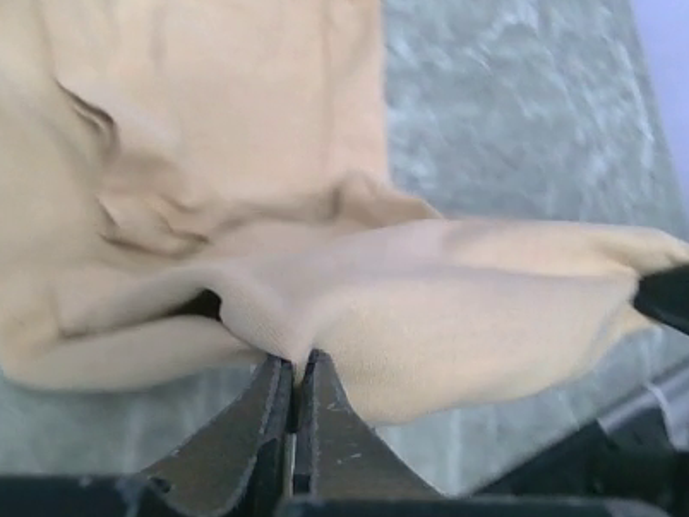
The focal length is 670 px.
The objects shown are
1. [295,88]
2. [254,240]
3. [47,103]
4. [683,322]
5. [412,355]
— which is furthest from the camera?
[295,88]

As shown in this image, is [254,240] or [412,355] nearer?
[412,355]

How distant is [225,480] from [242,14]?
34.7cm

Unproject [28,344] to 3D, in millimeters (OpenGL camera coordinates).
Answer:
(-133, -37, -277)

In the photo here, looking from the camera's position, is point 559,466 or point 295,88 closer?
point 295,88

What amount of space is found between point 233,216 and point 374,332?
0.206 m

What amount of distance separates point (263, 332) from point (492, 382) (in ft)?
0.231

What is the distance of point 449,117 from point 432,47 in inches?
2.01

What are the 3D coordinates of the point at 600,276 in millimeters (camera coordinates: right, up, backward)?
(85, -6, -225)

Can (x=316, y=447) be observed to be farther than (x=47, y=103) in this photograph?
No

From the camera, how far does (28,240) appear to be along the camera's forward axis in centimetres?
28.6

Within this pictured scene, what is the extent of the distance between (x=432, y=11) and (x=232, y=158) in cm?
21.5

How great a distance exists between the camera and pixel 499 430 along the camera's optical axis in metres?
0.449

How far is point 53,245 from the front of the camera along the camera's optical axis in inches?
11.50

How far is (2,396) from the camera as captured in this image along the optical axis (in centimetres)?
26.9

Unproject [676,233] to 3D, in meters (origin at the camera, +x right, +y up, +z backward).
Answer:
(0.322, 0.024, -0.657)

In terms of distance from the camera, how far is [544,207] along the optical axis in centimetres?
52.6

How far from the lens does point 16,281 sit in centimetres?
28.0

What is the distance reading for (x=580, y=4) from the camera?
0.619 m

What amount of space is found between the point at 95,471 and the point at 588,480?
35.1cm

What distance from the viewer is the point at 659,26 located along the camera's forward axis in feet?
2.247

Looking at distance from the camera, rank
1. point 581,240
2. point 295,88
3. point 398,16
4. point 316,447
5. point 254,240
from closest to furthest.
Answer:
point 316,447 → point 581,240 → point 254,240 → point 295,88 → point 398,16

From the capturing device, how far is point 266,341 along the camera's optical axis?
0.153 m
